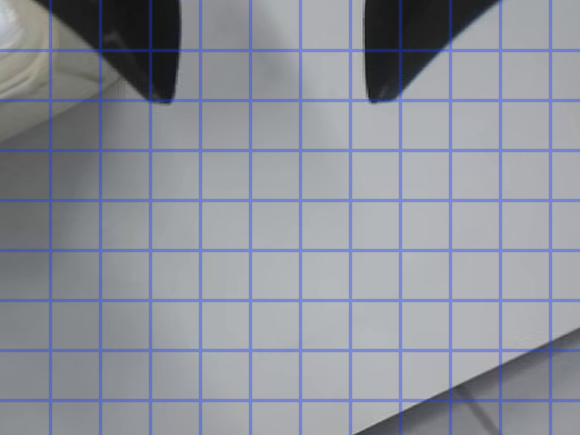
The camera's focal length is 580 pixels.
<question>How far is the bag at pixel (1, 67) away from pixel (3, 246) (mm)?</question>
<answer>Approx. 191 millimeters</answer>
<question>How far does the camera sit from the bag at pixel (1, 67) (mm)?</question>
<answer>Approx. 261 millimeters</answer>
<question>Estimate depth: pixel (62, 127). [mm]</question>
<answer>Approx. 403 millimeters</answer>
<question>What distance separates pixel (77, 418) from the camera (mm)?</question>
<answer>Approx. 441 millimeters</answer>
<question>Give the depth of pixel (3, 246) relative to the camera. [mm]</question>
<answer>Approx. 414 millimeters</answer>
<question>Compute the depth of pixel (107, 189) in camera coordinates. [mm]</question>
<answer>Approx. 412 millimeters</answer>
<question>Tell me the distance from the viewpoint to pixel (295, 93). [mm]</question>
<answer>Approx. 409 millimeters</answer>
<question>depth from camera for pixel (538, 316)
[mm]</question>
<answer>Approx. 451 millimeters</answer>
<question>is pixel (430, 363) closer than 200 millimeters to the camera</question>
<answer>No</answer>
